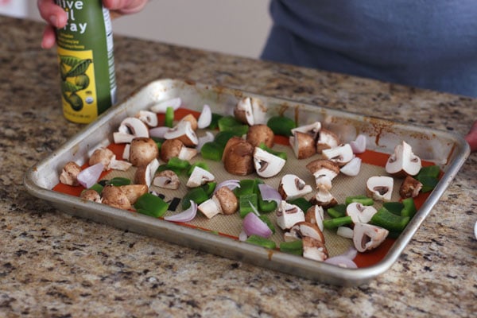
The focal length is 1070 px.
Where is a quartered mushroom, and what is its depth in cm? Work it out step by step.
Pixel: (108, 160)
Endpoints: (91, 154), (129, 167)
Span in pixels = √((129 − 91)² + (167 − 154)²) = 40 px
Real span ≈ 3.7 cm
Distance from the camera = focal length × real span / span in pixels = 1070 × 3.7 / 40 = 99.0 cm
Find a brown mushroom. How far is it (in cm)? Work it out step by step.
Pixel: (142, 151)
Endpoints: (129, 161), (155, 141)
Span in pixels = √((155 − 129)² + (161 − 141)²) = 33 px
Real span ≈ 3.0 cm
Distance from the camera = focal length × real span / span in pixels = 1070 × 3.0 / 33 = 97.3 cm
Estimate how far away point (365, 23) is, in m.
1.176
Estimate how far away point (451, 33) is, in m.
1.158
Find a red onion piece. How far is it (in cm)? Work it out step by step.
Pixel: (184, 214)
Endpoints: (166, 220), (196, 208)
Span in pixels = √((196 − 166)² + (220 − 208)²) = 32 px
Real span ≈ 2.7 cm
Distance from the camera = focal length × real span / span in pixels = 1070 × 2.7 / 32 = 90.3 cm
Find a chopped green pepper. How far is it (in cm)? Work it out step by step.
Pixel: (389, 220)
Endpoints: (372, 217), (406, 224)
Span in pixels = √((406 − 372)² + (224 − 217)²) = 35 px
Real span ≈ 2.9 cm
Distance from the camera = focal length × real span / span in pixels = 1070 × 2.9 / 35 = 88.7 cm
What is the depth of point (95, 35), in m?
1.001
